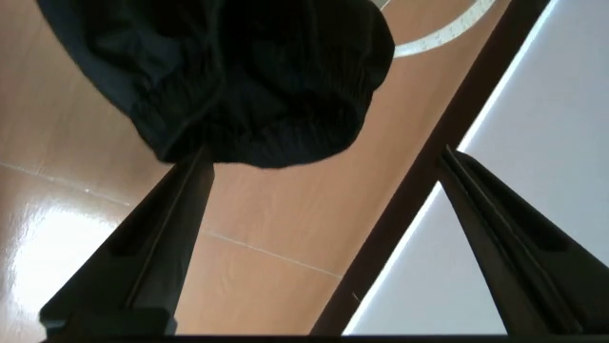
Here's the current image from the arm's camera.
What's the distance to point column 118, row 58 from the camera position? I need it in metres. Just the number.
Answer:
0.208
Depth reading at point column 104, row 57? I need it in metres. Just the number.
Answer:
0.205
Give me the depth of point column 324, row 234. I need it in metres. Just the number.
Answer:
0.732
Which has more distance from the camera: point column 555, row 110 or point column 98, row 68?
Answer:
point column 555, row 110
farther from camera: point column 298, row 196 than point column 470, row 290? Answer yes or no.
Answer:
yes
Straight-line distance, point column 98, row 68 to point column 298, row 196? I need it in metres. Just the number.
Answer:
0.500
